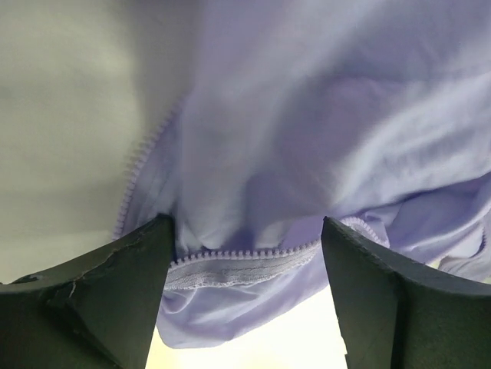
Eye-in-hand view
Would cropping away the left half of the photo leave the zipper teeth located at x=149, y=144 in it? no
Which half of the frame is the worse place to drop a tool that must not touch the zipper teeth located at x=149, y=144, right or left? left
